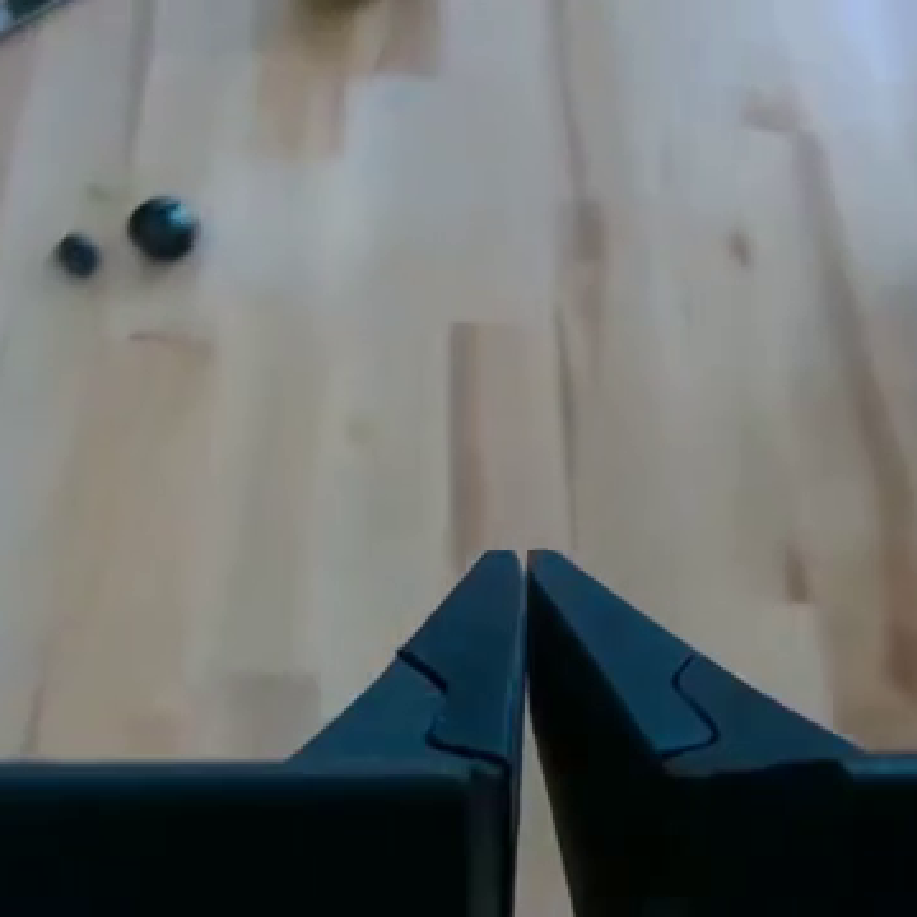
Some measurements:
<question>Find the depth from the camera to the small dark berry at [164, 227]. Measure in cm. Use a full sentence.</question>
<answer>Seen from the camera, the small dark berry at [164, 227] lies at a depth of 30.9 cm.</answer>
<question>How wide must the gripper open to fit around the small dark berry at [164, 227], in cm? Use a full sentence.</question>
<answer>The real-world width of the small dark berry at [164, 227] is close to 2.4 cm.</answer>
